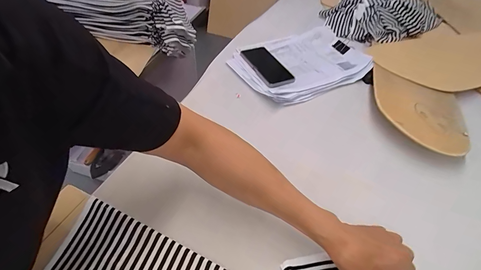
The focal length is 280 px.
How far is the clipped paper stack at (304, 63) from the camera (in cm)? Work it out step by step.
Edges: (226, 61), (373, 65)
Actual span ≈ 41.1 cm
Span in the image = √((373 - 226)² + (65 - 61)²) = 147 px
Depth = focal length · actual span / span in the image = 280 · 41.1 / 147 = 78.3 cm
